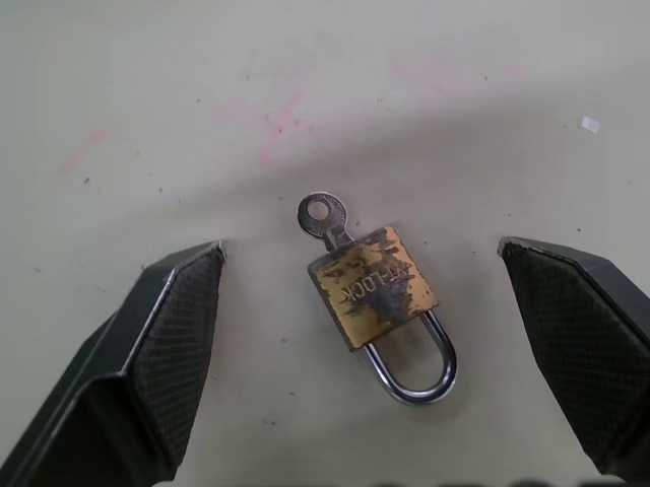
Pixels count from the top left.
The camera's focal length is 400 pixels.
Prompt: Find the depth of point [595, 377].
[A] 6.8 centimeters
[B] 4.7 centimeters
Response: A

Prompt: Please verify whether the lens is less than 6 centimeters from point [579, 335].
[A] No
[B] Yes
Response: A

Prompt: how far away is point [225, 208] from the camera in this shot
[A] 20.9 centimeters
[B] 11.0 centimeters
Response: B

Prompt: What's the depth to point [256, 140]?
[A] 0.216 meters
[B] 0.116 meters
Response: B

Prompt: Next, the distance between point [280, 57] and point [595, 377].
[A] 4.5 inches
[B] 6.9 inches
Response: A

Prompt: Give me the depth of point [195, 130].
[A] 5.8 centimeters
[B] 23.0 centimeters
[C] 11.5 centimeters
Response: C

